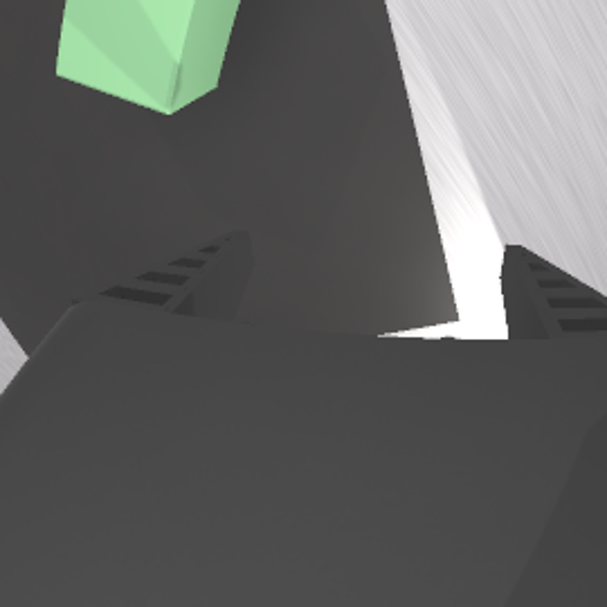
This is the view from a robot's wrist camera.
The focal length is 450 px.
> How far does pixel 504,167 lie from the point of view of this shot, in inches? Tell me briefly.
Approximately 6.7 in.
> Pixel 43,104: how much farther than pixel 484,70, in inches? Tell me briefly.
Something like 1.9 in.
> Taking pixel 336,286 as the reference, how far behind it is pixel 23,306 in depth, in inches? Tell me briefly.
Pixel 23,306 is farther by 3.0 in.
> depth from camera for pixel 140,243
Measure in inches. Tell me briefly.
Maybe 9.3 in.
> distance from camera to pixel 596,145, in inches? Tell me briefly.
Maybe 6.1 in.
